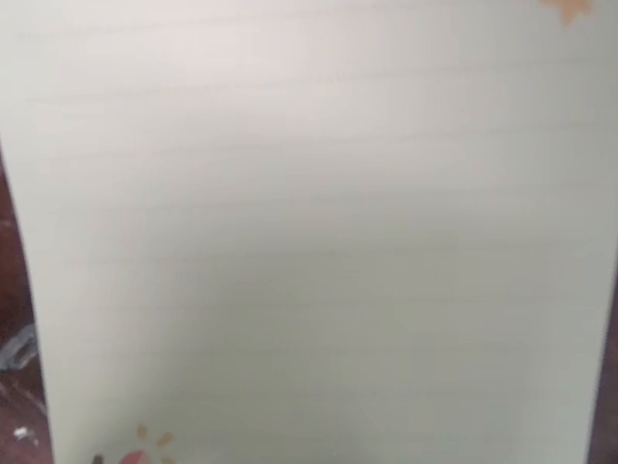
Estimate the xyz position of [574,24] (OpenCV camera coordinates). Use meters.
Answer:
(0.035, -0.026, 0.079)

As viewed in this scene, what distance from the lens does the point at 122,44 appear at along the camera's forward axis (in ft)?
0.241

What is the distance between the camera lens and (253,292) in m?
0.086

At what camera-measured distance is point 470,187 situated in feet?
0.274

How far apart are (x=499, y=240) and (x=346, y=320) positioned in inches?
1.02

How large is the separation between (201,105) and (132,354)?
4.2 cm

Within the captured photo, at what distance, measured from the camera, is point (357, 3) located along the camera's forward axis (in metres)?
0.075

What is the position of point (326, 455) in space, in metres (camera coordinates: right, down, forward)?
(0.002, 0.037, 0.095)

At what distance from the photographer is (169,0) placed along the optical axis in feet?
0.236

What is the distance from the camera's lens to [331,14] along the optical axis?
0.075 meters

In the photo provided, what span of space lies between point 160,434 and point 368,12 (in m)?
0.074

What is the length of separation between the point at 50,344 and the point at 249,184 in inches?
1.93

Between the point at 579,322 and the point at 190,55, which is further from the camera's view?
the point at 579,322

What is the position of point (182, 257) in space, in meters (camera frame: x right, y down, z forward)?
(-0.021, 0.004, 0.083)

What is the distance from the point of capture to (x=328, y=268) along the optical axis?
0.085 m

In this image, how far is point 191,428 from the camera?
9.2 centimetres

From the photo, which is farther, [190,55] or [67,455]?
[67,455]

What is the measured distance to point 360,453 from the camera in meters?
0.095

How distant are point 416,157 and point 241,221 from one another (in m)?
0.028
